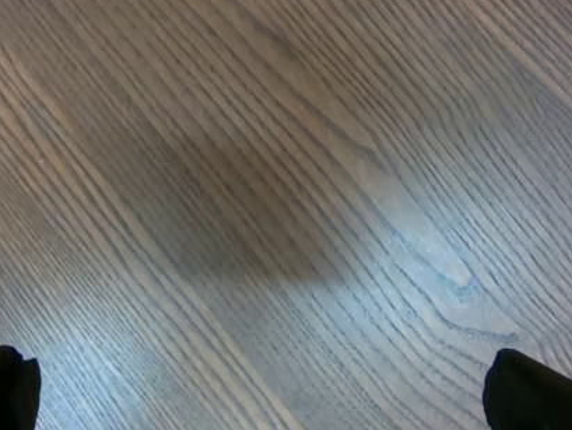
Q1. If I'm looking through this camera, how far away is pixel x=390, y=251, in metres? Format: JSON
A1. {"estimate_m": 0.246}

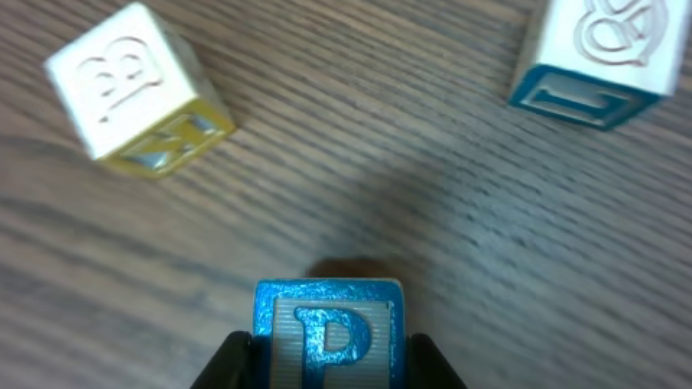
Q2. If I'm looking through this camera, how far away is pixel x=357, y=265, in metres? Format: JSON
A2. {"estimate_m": 0.131}

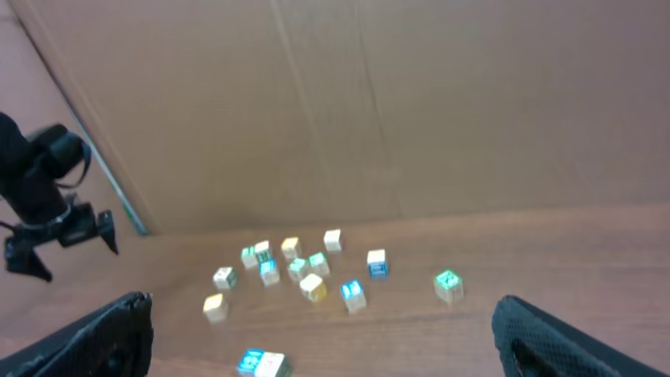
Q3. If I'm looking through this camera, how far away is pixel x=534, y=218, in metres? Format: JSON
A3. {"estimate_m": 0.601}

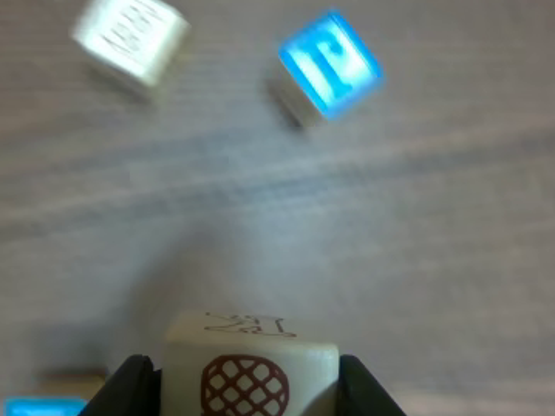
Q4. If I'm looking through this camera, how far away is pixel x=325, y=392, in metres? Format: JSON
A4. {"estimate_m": 0.081}

